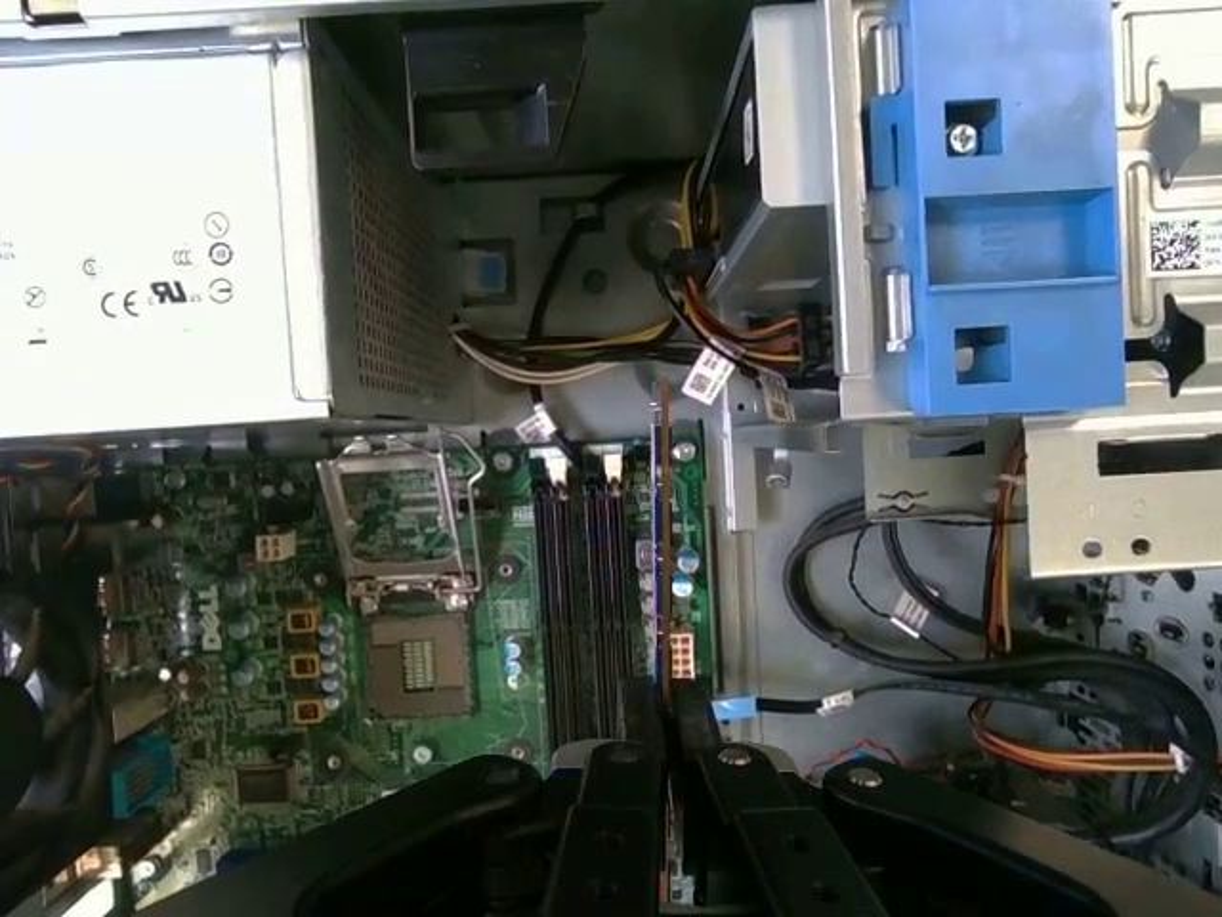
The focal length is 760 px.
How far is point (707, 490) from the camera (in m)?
0.31
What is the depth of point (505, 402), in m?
0.31
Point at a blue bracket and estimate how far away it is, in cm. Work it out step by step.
Position in the image: (995, 167)
Edge pixels: (882, 210), (1115, 201)
Size in the image = √((1115 − 882)² + (210 − 201)²) = 233 px
True size ≈ 4.3 cm
Distance from the camera = focal length × true size / size in the image = 760 × 4.3 / 233 = 14.0 cm
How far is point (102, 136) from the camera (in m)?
0.15
